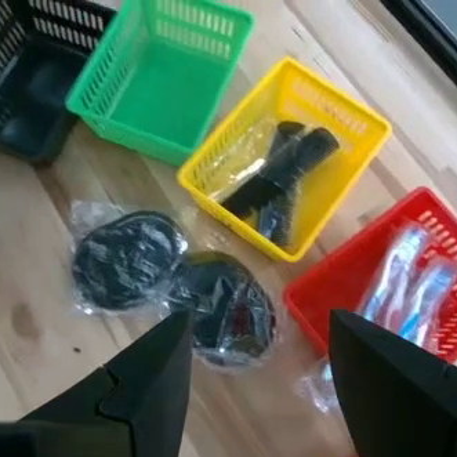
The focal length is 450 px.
> As a diptych made by cutting this image in two, which panel omits the part of the red basket near (330, 287), left or right?
Options: left | right
left
> With the camera held level facing north, which way from centre lies the red basket near (330, 287), east or west?
Options: east | west
east
